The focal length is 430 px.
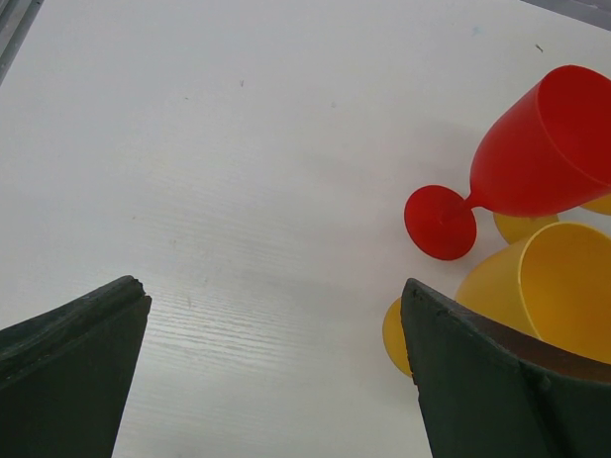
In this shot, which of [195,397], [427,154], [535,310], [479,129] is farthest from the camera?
[479,129]

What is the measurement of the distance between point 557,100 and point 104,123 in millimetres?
347

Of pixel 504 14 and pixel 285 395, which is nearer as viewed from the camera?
pixel 285 395

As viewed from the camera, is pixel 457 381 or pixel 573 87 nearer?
pixel 457 381

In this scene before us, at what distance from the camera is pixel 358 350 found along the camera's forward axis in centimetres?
35.2

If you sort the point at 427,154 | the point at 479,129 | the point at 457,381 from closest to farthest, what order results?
the point at 457,381
the point at 427,154
the point at 479,129

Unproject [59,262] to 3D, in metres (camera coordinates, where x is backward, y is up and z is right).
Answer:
(-0.316, -0.026, -0.187)

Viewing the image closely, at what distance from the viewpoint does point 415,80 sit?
1.521ft

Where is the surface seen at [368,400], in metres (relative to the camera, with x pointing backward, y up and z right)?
(-0.340, -0.136, 0.050)

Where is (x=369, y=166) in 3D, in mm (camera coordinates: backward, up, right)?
(-413, 59, 61)

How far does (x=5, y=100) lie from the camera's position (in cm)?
34.6

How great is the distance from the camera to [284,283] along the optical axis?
354mm

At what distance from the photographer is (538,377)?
69 millimetres

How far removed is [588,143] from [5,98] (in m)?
0.449

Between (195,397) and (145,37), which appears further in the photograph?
(145,37)

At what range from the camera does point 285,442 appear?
0.314m

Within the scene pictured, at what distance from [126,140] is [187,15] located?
0.153 metres

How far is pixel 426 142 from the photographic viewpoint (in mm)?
439

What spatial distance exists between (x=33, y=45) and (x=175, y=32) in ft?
0.415

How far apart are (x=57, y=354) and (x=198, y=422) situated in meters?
0.243

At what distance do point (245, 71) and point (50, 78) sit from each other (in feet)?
0.567

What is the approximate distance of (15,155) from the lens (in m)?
0.334

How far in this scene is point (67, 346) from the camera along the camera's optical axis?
0.308 ft
